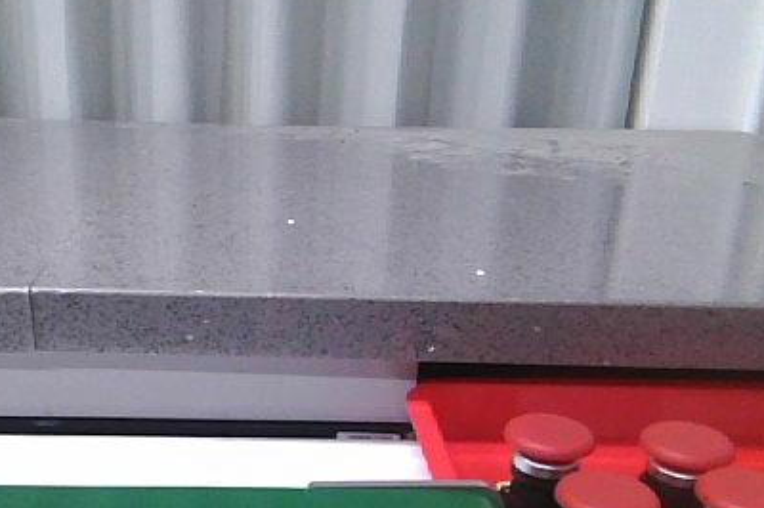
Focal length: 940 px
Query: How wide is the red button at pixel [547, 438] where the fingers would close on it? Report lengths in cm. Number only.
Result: 3.6
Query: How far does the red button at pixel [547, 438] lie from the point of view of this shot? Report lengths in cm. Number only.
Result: 40.6
